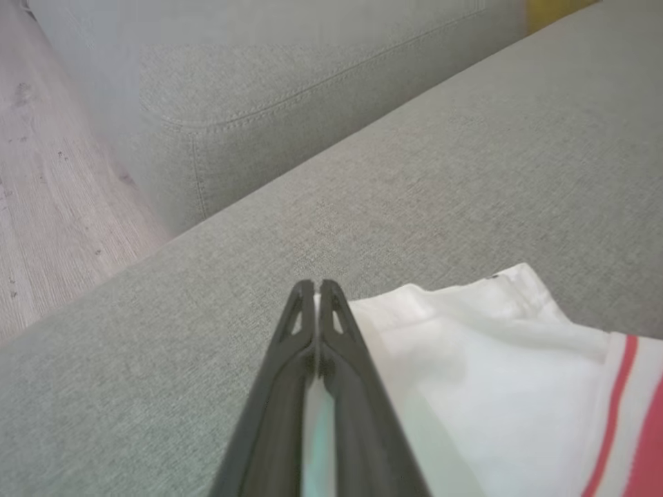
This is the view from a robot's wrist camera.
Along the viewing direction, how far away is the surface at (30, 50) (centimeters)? I'd estimate 103.4 cm.
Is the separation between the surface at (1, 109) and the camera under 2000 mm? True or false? True
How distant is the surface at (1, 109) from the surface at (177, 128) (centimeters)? Around 98.2 cm, point to point.
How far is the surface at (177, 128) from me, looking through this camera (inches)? The surface at (177, 128) sits about 12.0 in away.
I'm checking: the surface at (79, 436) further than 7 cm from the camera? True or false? True
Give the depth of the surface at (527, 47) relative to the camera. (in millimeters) Looks like 308 mm.
